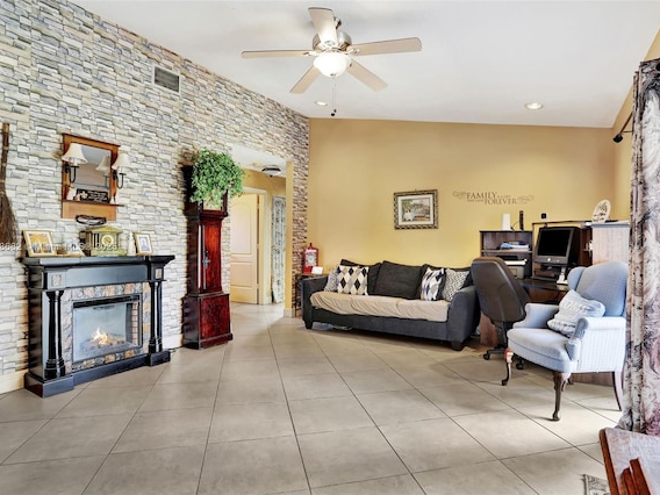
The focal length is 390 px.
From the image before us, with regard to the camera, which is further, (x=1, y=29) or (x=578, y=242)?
(x=578, y=242)

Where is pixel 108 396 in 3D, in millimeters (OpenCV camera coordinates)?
(-1701, 1149, 3073)

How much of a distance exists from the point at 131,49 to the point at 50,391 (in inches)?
127

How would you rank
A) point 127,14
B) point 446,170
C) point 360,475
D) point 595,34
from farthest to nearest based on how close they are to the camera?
point 446,170 → point 127,14 → point 595,34 → point 360,475

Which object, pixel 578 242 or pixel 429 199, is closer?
pixel 578 242

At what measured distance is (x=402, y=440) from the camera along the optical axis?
2345 millimetres

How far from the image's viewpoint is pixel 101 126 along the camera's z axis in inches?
148

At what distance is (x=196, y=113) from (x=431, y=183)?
10.8 ft

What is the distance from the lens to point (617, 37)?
118 inches

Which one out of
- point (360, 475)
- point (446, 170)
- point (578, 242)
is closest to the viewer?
point (360, 475)

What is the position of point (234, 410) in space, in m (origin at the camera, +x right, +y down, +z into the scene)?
(-0.67, 1.15, 2.79)

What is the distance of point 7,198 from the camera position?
3.12 metres

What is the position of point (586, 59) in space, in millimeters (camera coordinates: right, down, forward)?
(2234, -1636, 3366)

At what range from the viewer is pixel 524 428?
250 centimetres

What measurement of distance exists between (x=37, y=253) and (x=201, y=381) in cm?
166

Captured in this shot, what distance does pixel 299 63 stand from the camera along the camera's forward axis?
165 inches

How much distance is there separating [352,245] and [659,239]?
4457 mm

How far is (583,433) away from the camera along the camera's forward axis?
2.42m

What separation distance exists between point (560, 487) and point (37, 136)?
4.33 meters

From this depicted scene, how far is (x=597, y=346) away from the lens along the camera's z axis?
2.73m

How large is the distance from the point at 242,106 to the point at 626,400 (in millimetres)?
5028

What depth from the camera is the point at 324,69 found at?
3098mm
